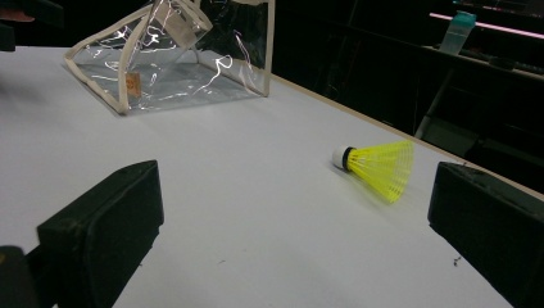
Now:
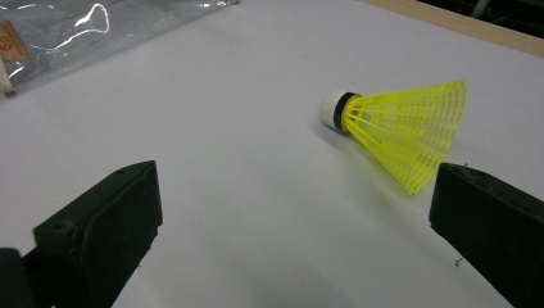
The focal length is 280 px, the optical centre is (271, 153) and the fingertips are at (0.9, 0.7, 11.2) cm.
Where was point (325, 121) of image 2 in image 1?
[335, 163]
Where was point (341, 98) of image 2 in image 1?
[346, 149]
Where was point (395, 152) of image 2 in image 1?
[379, 181]
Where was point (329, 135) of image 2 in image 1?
[338, 171]
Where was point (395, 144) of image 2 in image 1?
[379, 177]
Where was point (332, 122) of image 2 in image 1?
[341, 163]
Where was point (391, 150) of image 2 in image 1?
[377, 180]
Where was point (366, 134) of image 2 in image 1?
[361, 170]
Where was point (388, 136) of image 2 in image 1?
[374, 172]
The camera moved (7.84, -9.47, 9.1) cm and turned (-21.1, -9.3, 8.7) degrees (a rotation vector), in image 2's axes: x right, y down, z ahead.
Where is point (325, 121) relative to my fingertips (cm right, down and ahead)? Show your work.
Match in image 1: (335, 163)
Lens distortion: small
Without the rotation = (335, 163) rotated by (21.1, 9.3, -8.7) degrees = (384, 39)
Disparity in y = 39 - 121 = -82 px
Pixels from centre = 39 - 153 = -114 px
Depth = (focal length * move down - pixels from centre * move ahead) / disparity = (280 * (-9.47) - (-114) * 9.1) / (-82) = (-2651.6 - (-1037.4)) / (-82) = -1614.2 / (-82) = 19.7 cm
Right of the camera = (x - centre x) * depth / focal length = (325 - 271) * 19.7 / 280 = 3.8 cm
Down from the camera = (y - centre y) * depth / focal length = (121 - 153) * 19.7 / 280 = -2.3 cm
From the fingertips = (right, down, depth) - fingertips = (3.8, -2.3, 19.7) - (0.9, 0.7, 11.2) = (2.9, -3.0, 8.5) cm
Is that point where the fingertips would close? no
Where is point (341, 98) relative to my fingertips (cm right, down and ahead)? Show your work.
Match in image 1: (346, 149)
Lens distortion: small
Without the rotation = (346, 149) rotated by (21.1, 9.3, -8.7) degrees = (397, 19)
Disparity in y = 19 - 98 = -79 px
Pixels from centre = 19 - 153 = -134 px
Depth = (focal length * move down - pixels from centre * move ahead) / disparity = (280 * (-9.47) - (-134) * 9.1) / (-79) = (-2651.6 - (-1219.4)) / (-79) = -1432.2 / (-79) = 18.1 cm
Right of the camera = (x - centre x) * depth / focal length = (341 - 271) * 18.1 / 280 = 4.5 cm
Down from the camera = (y - centre y) * depth / focal length = (98 - 153) * 18.1 / 280 = -3.6 cm
From the fingertips = (right, down, depth) - fingertips = (4.5, -3.6, 18.1) - (0.9, 0.7, 11.2) = (3.6, -4.3, 6.9) cm
Is that point where the fingertips would close? no
